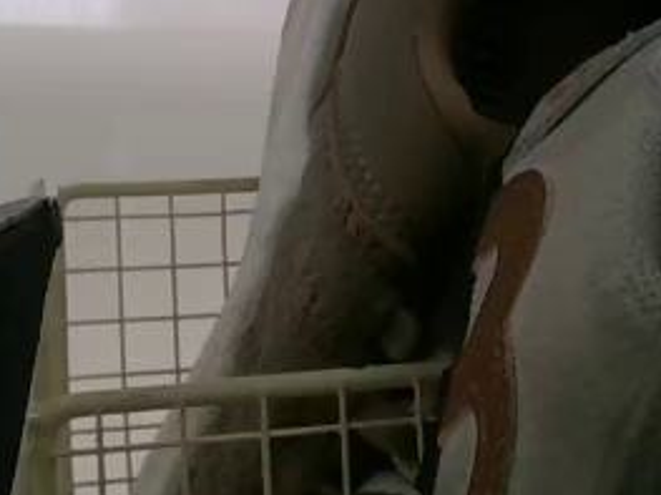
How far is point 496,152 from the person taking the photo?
6.25 inches

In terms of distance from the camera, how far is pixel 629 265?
0.092 m

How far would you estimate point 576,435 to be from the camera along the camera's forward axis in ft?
0.317

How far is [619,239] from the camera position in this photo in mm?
96

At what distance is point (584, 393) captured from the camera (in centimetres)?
9.6

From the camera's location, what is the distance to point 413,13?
16.0 cm

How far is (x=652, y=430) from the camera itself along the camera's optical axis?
9.2 centimetres

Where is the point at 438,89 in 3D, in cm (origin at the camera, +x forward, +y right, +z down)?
(15.3, 1.7, -2.5)

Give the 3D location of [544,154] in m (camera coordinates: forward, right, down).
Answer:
(0.121, 0.026, -0.012)

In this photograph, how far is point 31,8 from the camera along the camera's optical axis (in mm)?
611

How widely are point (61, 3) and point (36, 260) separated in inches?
22.10

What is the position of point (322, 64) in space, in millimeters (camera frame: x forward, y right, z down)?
(187, -1, -35)

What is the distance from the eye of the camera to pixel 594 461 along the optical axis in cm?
9.5
